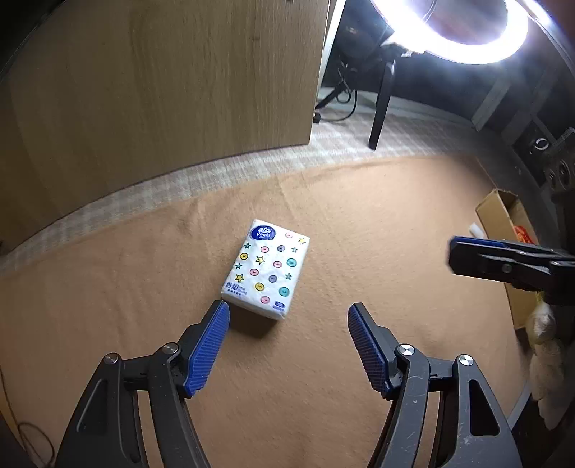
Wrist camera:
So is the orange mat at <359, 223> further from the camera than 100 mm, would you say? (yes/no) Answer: Yes
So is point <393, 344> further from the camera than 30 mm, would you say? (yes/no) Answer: Yes
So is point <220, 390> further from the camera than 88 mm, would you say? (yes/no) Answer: Yes
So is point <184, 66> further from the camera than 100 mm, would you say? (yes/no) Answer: Yes
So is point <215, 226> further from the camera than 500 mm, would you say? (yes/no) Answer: No
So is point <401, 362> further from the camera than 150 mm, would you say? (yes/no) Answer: No
